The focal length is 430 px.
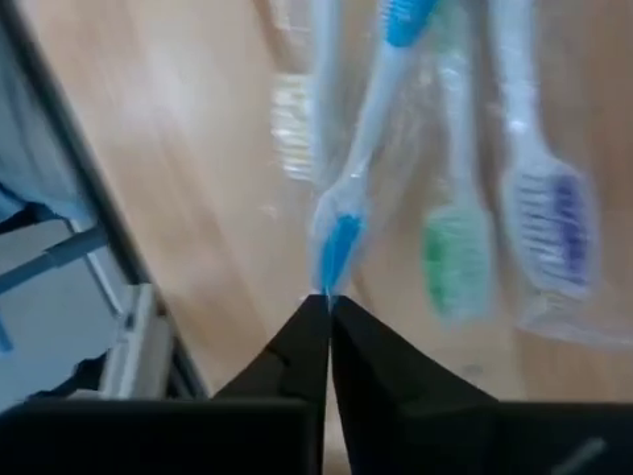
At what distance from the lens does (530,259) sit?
0.319 ft

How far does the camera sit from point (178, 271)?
173 mm

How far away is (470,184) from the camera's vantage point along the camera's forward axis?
10.7cm

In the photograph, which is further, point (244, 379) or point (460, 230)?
point (460, 230)

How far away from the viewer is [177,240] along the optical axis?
0.165 m

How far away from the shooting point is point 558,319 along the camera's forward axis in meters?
0.114

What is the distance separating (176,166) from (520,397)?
13.2 centimetres

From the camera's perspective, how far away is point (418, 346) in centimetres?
13.6

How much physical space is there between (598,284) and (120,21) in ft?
0.509

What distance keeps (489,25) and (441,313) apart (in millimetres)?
66

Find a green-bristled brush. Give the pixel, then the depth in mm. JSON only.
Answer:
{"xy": [452, 263], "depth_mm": 102}

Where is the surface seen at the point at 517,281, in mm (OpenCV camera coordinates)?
(52, 11, 114)

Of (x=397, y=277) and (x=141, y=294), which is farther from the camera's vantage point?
(x=141, y=294)

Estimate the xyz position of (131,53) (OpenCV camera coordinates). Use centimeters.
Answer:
(-6.1, -6.1, 13.7)

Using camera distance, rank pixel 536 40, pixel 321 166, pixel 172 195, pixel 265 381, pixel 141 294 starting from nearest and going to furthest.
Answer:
pixel 265 381 < pixel 536 40 < pixel 321 166 < pixel 172 195 < pixel 141 294

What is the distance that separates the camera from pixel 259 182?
0.449ft

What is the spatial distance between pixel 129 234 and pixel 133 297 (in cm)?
3.2

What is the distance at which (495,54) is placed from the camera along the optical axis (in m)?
0.094
